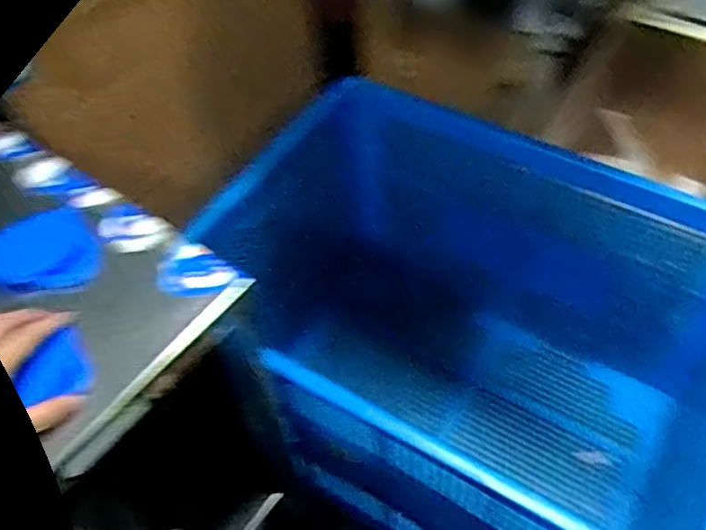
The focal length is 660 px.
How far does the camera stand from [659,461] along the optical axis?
118.6 centimetres

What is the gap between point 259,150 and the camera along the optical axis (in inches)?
42.06

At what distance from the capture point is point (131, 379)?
55.5 centimetres

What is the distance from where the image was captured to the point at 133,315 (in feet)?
1.965

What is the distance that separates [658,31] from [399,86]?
2.082 feet

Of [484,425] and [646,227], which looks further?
[484,425]

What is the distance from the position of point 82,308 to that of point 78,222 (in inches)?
3.60

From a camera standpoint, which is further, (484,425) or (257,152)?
(484,425)

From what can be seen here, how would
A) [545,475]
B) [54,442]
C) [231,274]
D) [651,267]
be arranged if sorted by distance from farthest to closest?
1. [545,475]
2. [651,267]
3. [231,274]
4. [54,442]

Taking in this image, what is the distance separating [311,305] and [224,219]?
1.066ft

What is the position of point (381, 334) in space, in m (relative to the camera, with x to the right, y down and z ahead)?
(0.060, 0.146, 1.379)

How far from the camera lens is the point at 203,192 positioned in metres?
1.041

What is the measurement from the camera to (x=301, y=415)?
93.9 cm

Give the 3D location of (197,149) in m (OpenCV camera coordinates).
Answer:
(-0.222, -0.166, 0.958)

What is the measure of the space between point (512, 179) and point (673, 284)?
333mm

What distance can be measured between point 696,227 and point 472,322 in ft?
1.605

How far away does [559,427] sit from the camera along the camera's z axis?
128.4 cm

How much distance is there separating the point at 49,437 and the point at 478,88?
0.891 meters

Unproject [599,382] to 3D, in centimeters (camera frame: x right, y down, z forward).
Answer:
(48.9, 23.3, 128.4)

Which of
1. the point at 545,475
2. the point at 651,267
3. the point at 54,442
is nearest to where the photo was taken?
the point at 54,442

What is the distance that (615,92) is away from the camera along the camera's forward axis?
1.524 m

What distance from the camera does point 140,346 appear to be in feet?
1.884
